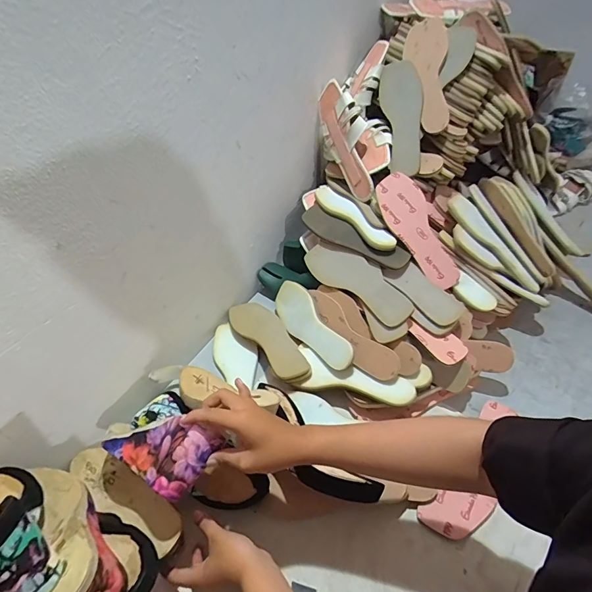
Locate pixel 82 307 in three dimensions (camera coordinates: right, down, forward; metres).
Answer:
(-0.278, 0.015, 0.490)

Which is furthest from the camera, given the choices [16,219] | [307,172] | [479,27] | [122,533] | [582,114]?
[582,114]

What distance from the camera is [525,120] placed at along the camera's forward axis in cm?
75.8

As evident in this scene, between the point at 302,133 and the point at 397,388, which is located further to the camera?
the point at 302,133

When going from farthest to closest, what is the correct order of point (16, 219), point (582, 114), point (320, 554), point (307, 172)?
point (582, 114) → point (307, 172) → point (320, 554) → point (16, 219)

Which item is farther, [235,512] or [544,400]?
[544,400]

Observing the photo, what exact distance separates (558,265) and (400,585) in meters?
0.670

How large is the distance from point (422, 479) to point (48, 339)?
1.531 feet

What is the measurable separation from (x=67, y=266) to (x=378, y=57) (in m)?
0.678

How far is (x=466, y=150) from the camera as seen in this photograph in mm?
748

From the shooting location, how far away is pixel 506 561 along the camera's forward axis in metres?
0.484

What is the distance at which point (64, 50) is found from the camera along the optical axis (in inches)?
14.05

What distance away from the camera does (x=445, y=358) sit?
594 millimetres

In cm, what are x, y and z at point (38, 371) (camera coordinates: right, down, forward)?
(-32.2, 9.5, 46.9)

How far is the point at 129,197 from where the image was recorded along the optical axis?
485mm

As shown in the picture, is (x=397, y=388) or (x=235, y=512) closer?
(x=235, y=512)

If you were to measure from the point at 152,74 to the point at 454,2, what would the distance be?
603 mm

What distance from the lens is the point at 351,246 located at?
0.712m

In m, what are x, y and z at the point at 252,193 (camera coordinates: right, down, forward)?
(-0.081, -0.194, 0.709)

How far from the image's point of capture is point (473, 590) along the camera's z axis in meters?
0.469

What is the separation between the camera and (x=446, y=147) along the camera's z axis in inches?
28.35

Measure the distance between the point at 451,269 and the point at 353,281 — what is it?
0.176 metres

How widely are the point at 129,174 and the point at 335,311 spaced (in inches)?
15.78
